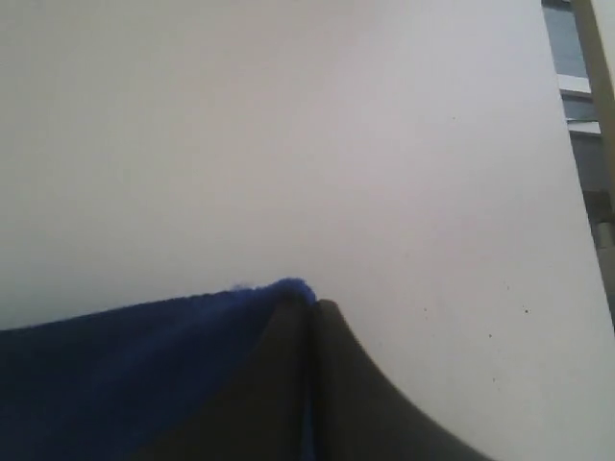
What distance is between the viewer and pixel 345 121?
35.9 cm

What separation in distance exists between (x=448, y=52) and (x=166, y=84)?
23.8cm

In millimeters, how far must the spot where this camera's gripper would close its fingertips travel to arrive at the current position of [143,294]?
186

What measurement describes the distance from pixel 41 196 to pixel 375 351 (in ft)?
0.737

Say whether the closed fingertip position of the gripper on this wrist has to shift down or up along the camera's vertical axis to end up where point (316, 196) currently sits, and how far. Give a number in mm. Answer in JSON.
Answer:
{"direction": "up", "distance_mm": 42}

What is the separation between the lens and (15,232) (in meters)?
0.272

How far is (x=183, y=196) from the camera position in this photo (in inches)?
12.04

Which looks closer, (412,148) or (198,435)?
(198,435)

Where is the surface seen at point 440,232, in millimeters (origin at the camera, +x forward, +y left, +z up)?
(347, -98, -16)

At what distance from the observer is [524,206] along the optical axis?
1.231 ft

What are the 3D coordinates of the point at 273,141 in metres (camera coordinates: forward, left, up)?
(0.336, 0.023, 0.049)

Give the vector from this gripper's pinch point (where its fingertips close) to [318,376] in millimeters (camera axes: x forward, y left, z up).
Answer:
(-32, -3, 1)

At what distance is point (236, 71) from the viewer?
1.141 ft

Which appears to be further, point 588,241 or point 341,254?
point 588,241

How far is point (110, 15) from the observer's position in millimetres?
336

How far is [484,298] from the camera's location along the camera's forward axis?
1.111ft

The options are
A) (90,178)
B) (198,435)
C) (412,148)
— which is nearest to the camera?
(198,435)

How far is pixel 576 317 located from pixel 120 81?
36.6cm

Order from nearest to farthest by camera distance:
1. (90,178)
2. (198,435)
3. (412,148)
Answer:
1. (198,435)
2. (90,178)
3. (412,148)

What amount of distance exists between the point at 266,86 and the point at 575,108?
30.7cm

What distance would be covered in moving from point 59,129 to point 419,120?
0.845 ft

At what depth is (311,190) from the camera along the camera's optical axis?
0.332 metres

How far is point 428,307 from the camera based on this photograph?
1.065 feet

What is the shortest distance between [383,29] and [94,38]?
224mm

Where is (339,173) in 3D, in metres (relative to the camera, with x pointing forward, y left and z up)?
(0.342, -0.024, 0.027)

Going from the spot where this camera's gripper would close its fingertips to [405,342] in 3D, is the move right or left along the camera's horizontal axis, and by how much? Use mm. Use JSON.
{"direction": "right", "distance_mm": 66}

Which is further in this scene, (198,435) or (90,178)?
(90,178)
